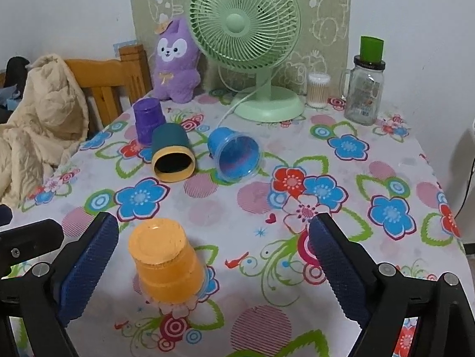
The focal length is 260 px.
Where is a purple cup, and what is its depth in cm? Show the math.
Position in the image: (147, 120)
Edges: (135, 123), (165, 119)
Size in the image = √((165 − 135)² + (123 − 119)²) = 30 px
Physical size ≈ 5.8 cm
Distance = focal length × physical size ÷ size in the image = 260 × 5.8 ÷ 30 = 50.3 cm
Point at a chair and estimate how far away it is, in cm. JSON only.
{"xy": [108, 87], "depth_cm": 78.9}
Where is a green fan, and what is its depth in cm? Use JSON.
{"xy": [244, 34], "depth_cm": 41.3}
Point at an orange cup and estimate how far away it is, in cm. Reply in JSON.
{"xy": [166, 261], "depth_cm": 19.3}
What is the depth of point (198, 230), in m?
0.316
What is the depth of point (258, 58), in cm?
44.7
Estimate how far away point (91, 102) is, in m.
0.885
